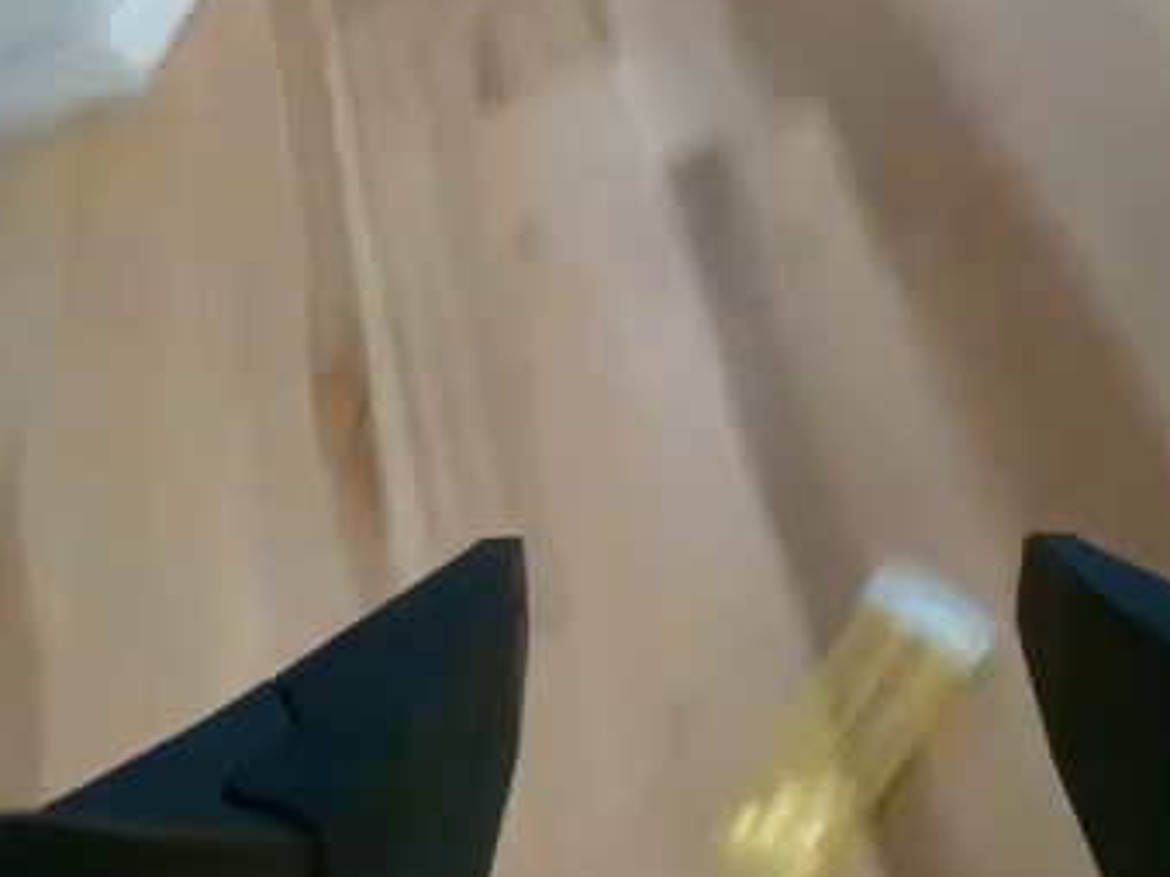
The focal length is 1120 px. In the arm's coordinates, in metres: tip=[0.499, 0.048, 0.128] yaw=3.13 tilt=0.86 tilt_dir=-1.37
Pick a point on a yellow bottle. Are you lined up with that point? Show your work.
Yellow bottle: pixel (854, 730)
Going straight down, the gripper lands at: (896, 770)
Gap right in the image ≈ -0.008 m
Gap up in the image ≈ 0.008 m
Image right, in the arm's axes = (cos(yaw), sin(yaw)) = (cos(3.13), sin(3.13)) = (-1.000, 0.012)
Image up, in the arm's axes = (-sin(yaw), cos(yaw)) = (-0.012, -1.000)
Move = gap right × image right + gap up × image up = -0.008 × (-1.000, 0.012) + 0.008 × (-0.012, -1.000) = (0.008, -0.008) m
Goal = tip + move = (0.499, 0.048) + (0.008, -0.008) = (0.507, 0.040) m
Length of the move = √(0.008² + (-0.008)²) = 0.011 m
Lined up (within 0.02 m)? 0.011 < 0.02, so yes
